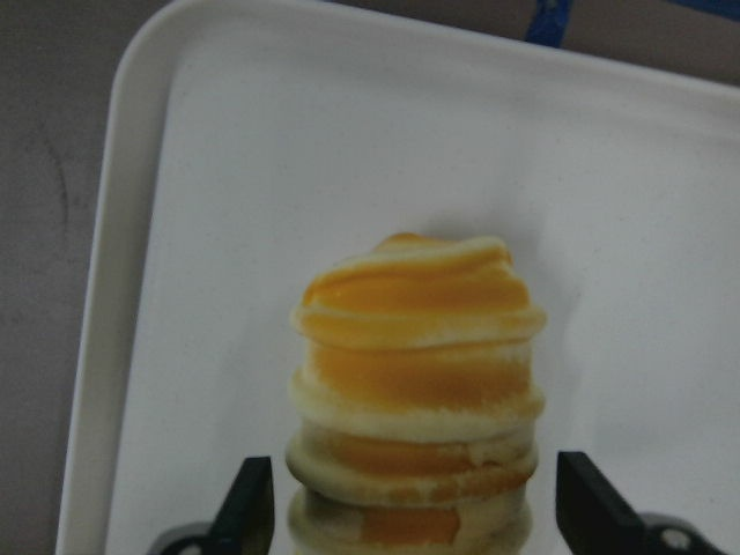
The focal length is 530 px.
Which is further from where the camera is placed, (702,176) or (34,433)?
(34,433)

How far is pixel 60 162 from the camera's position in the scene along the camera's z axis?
162mm

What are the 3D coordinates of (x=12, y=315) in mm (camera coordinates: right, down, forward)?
(-117, 13, 171)

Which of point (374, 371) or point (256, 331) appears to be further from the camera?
point (256, 331)

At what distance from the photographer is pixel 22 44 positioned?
0.157 metres

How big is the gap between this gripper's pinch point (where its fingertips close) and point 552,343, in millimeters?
57

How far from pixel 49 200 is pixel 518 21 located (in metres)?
0.149

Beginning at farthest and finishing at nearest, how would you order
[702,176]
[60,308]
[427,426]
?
[60,308] > [702,176] > [427,426]

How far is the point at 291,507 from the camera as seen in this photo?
14.3 cm

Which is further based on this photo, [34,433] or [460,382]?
[34,433]

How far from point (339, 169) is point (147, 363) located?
86mm

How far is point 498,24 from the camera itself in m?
0.148

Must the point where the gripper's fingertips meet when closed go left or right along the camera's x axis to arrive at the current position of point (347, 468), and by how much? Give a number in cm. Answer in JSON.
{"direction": "left", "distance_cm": 1.8}

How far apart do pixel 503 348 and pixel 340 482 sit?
50 millimetres

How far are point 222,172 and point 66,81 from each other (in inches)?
2.13

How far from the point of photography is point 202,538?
4.20 inches

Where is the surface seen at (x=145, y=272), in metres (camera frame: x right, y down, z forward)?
(-0.071, 0.000, 0.163)

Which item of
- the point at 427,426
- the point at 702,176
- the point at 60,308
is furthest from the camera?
the point at 60,308

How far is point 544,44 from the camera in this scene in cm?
14.8

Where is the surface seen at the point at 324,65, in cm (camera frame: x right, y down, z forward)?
(-1.5, -5.9, 15.1)

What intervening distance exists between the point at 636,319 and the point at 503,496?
6.6 cm

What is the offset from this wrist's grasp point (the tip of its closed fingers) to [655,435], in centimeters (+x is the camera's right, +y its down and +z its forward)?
(7.4, -1.1, 0.3)

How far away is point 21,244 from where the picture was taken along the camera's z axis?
167 mm

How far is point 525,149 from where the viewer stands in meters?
0.151

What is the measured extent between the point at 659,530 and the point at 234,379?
0.393ft

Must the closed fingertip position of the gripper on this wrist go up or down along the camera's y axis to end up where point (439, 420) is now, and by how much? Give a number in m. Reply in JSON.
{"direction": "up", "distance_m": 0.026}

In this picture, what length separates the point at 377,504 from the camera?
124 mm
